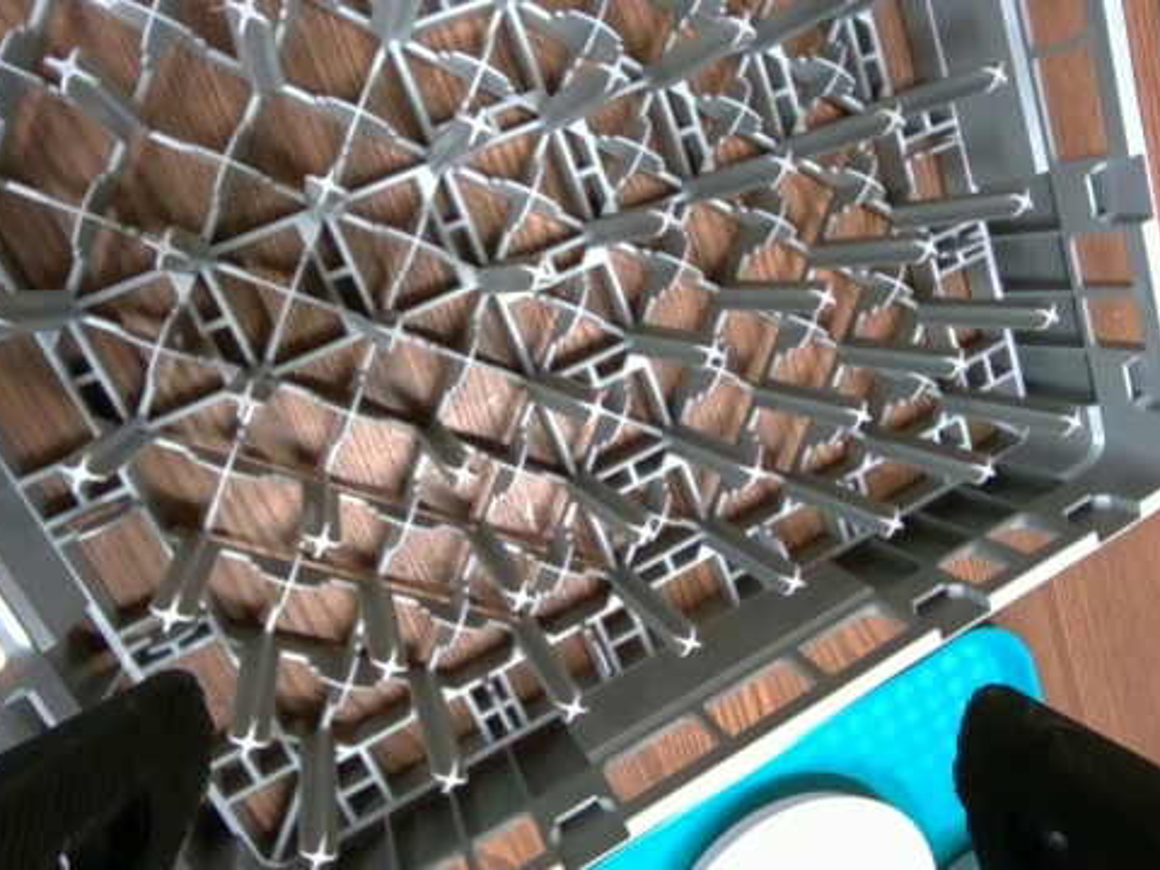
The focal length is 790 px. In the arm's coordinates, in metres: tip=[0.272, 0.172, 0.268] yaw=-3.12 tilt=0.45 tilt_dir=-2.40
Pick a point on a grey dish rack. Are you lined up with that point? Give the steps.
Grey dish rack: at (1045, 455)
Going straight down, the gripper lands at: (379, 417)
Offset right in the picture ≈ 0.351 m
Offset up in the picture ≈ -0.030 m
Picture right, in the arm's axes = (cos(yaw), sin(yaw)) = (cos(-3.12), sin(-3.12)) = (-1.000, -0.022)
Picture up, in the arm's axes = (-sin(yaw), cos(yaw)) = (0.022, -1.000)
Move = offset right · picture right + offset up · picture up = 0.351 · (-1.000, -0.022) + (-0.030) · (0.022, -1.000) = (-0.352, 0.022) m
New position = tip + move = (0.272, 0.172) + (-0.352, 0.022) = (-0.080, 0.194) m
Length of the move = √((-0.352)² + 0.022²) = 0.353 m
Lined up (within 0.02 m)? 0.353 ≥ 0.02, so no
